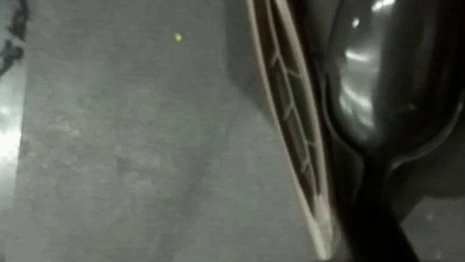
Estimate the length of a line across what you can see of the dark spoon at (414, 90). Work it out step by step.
Physical span ≈ 3.3 cm
Edge pixels: (326, 72), (463, 100)
Span in pixels = √((463 - 326)² + (100 - 72)²) = 140 px
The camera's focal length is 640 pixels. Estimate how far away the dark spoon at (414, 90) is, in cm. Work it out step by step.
Distance from the camera = focal length × physical span / span in pixels = 640 × 3.3 / 140 = 15.1 cm
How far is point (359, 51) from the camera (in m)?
0.14
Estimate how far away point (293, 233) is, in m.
0.19
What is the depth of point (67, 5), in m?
0.17
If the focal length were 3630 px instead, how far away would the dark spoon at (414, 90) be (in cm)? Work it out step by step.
Distance from the camera = focal length × physical span / span in pixels = 3630 × 3.3 / 140 = 85.6 cm
